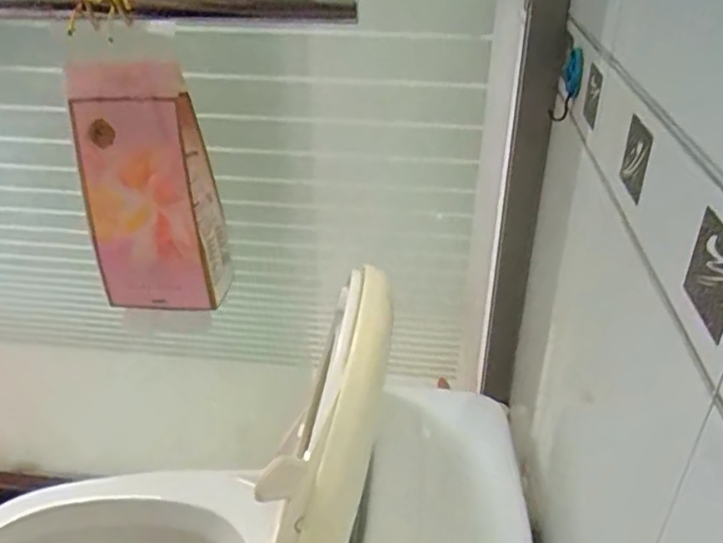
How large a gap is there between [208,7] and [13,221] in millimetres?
452

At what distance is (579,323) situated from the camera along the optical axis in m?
1.19

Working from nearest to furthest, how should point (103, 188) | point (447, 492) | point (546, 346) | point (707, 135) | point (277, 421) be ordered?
point (707, 135), point (447, 492), point (103, 188), point (277, 421), point (546, 346)

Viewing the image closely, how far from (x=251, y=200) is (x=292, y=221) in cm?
6.4

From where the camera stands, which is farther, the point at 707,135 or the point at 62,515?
the point at 62,515

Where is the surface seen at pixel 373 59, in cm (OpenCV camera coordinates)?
(1.5, -26.9, 80.1)

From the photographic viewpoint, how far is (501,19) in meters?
0.92

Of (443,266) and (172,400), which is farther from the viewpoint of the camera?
(172,400)

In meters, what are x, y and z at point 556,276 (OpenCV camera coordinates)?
(0.360, 0.008, 1.161)

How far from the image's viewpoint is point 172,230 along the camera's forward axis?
2.652ft

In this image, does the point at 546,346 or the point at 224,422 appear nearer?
the point at 224,422

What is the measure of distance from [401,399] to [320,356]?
220 mm

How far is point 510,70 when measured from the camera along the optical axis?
2.902ft

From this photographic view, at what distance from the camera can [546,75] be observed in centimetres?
79.0

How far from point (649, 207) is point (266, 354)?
692mm

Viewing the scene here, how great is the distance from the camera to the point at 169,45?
746 mm

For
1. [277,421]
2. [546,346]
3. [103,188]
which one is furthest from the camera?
[546,346]

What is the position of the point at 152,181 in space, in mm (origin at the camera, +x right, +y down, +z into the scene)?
(-263, -113, 796)

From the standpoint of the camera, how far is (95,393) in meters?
1.18

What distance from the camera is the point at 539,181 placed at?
3.216ft

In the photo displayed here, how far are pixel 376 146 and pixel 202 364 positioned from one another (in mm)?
517

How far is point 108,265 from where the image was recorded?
2.809 ft

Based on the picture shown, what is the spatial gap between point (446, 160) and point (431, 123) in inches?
1.98
